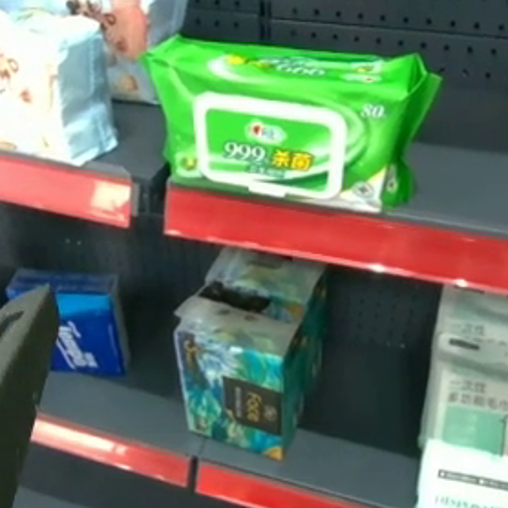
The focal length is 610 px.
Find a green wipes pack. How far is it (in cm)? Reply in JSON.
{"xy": [293, 123], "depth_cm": 42.2}
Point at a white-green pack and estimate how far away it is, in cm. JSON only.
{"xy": [501, 428], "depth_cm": 70.2}
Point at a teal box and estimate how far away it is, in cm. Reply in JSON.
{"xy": [249, 353], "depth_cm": 64.6}
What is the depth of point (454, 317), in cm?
77.8
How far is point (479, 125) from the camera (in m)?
0.584
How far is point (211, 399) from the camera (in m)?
0.720
